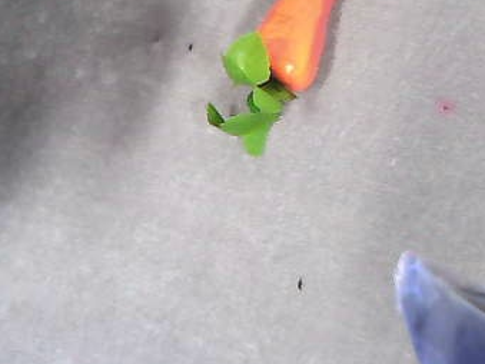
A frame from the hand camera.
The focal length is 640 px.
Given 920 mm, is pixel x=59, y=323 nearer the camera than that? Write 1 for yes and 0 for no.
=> 1
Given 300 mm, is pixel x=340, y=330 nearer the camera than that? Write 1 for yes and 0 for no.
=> 0
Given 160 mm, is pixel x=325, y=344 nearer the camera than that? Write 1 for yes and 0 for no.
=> 0
